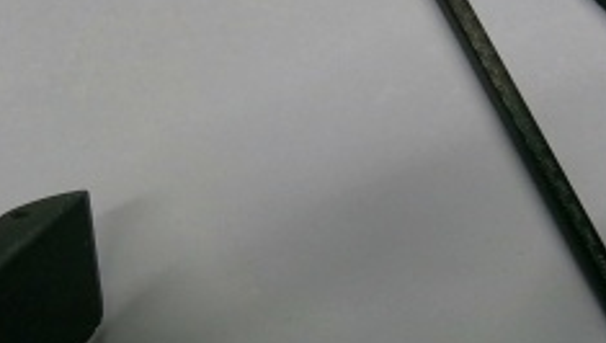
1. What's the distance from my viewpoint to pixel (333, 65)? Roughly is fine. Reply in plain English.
The z-distance from the camera to pixel (333, 65) is 0.12 meters.
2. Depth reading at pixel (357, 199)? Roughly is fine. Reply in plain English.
The camera is separated from pixel (357, 199) by 0.11 meters.
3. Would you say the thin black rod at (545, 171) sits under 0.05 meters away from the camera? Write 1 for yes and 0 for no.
0
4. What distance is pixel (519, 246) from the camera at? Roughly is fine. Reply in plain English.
By my estimate, pixel (519, 246) is 0.11 meters from the camera.
